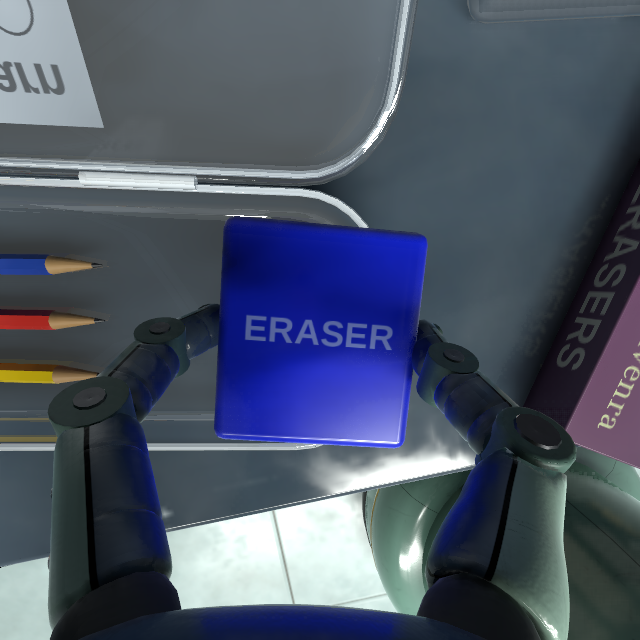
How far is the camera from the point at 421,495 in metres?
0.521

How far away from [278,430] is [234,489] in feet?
0.282

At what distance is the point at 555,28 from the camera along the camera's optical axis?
13.5 cm

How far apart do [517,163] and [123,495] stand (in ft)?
0.554

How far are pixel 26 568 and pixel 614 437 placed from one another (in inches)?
39.73

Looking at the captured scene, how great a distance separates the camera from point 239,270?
3.13 inches

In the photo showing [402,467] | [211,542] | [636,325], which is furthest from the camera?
[211,542]

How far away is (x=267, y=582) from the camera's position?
2.347 ft

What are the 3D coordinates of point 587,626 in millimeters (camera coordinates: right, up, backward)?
(244, -279, -308)

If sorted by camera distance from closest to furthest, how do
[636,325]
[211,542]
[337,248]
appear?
[337,248] < [636,325] < [211,542]

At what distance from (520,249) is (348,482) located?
127 mm

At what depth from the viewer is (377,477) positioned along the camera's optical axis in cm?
15.3

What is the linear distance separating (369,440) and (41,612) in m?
1.023

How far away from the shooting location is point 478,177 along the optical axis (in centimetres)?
14.0

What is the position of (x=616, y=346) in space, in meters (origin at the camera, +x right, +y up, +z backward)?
(0.110, -0.010, -0.125)

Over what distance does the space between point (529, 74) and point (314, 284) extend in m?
0.137

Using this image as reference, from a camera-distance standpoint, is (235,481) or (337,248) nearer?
(337,248)

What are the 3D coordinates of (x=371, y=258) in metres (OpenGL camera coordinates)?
(0.012, 0.015, -0.081)

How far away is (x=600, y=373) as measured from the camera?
0.126m

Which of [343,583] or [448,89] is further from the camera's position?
[343,583]

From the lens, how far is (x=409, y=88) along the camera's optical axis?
134 millimetres

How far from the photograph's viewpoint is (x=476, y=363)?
7.5cm

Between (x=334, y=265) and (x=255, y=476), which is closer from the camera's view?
(x=334, y=265)
